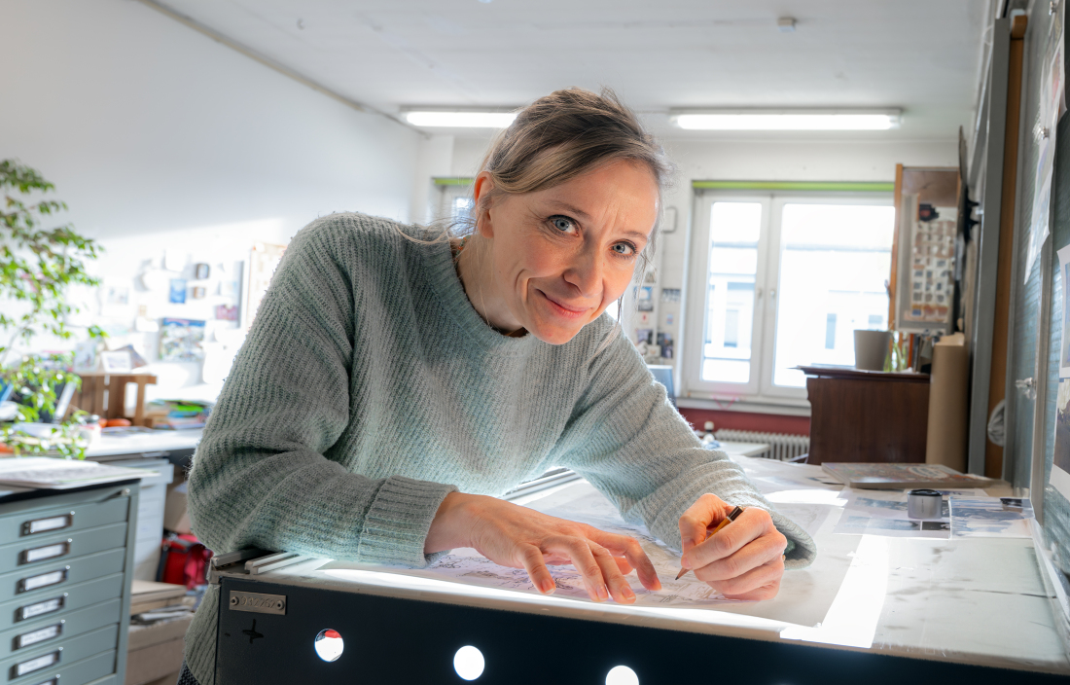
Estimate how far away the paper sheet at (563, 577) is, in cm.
68.5
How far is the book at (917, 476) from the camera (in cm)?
133.9
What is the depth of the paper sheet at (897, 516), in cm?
99.8
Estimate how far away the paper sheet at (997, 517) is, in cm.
98.6
